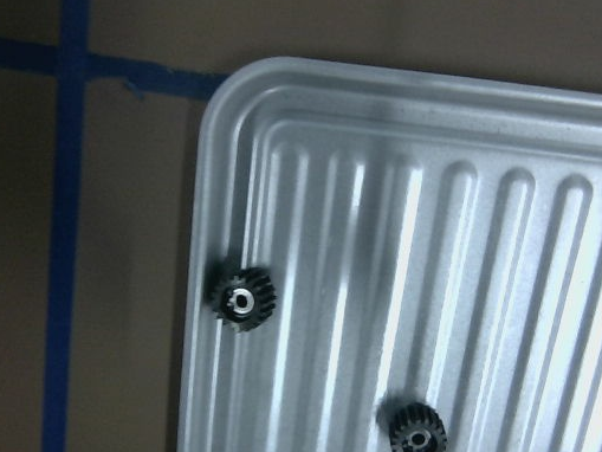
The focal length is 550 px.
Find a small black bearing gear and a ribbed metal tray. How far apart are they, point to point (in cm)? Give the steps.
Small black bearing gear: pixel (418, 433), depth ≈ 21.2 cm
Ribbed metal tray: pixel (481, 249), depth ≈ 20.0 cm
Offset in the image plane ≈ 7.4 cm
Depth offset = 21.2 − 20.0 = 1.2 cm
Distance = √(offset in the image plane² + depth offset²) = √(7.4² + 1.2²) = 7.5 cm
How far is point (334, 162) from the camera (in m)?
0.194
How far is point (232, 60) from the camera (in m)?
0.189
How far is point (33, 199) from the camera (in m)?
0.203
